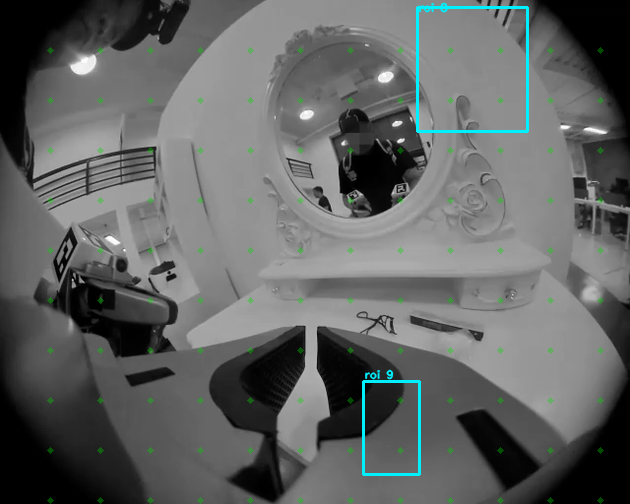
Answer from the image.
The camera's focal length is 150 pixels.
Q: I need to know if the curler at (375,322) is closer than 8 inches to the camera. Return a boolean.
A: false
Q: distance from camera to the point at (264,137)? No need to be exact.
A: 17 inches
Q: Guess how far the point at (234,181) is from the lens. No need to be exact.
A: 25 inches
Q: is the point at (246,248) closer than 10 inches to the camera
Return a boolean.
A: false
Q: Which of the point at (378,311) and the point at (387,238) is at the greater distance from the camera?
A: the point at (387,238)
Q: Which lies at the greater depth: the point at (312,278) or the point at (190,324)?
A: the point at (190,324)
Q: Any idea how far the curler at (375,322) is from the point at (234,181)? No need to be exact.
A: 32 inches
